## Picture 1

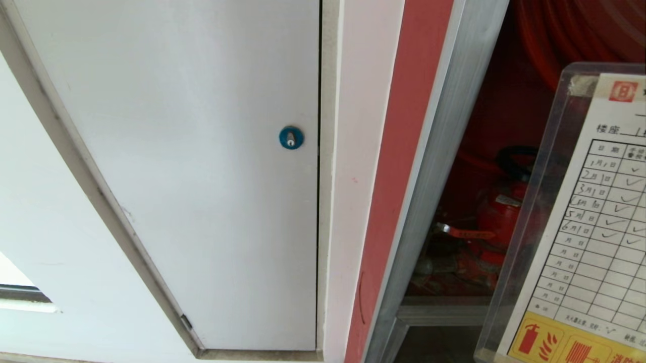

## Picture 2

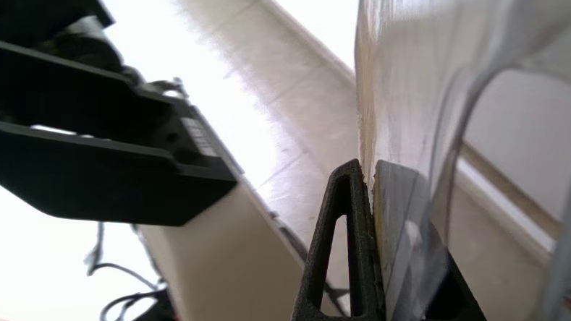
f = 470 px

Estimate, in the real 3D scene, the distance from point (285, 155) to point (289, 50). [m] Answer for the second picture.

0.53 m.

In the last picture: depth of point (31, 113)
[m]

0.28 m.

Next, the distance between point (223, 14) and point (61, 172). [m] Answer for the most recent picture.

2.28 m.

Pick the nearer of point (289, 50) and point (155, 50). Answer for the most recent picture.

Point (289, 50).

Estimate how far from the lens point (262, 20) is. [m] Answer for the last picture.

2.22 m.

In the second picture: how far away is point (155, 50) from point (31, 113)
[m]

2.27 m.

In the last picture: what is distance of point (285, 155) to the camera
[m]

1.75 m.

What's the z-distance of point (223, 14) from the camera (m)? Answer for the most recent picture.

2.38 m.

